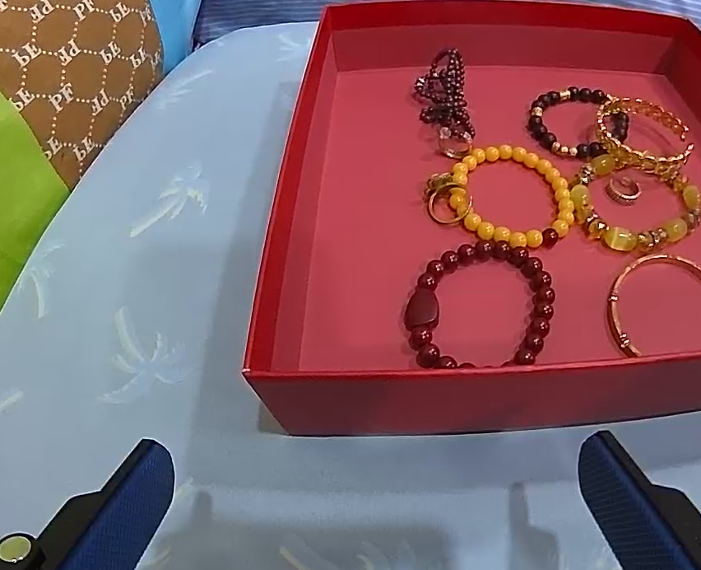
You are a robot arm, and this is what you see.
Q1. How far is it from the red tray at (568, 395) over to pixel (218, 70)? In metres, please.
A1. Somewhere around 0.315 m.

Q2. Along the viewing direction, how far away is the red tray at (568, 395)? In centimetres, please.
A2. Roughly 13.5 cm from the viewpoint.

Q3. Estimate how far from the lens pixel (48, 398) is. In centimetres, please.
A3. Somewhere near 19.1 cm.

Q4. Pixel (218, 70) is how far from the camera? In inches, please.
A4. 13.1 in from the camera.

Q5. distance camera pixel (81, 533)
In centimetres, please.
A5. Its depth is about 6.6 cm.

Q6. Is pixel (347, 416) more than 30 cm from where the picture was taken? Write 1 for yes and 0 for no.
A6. 0

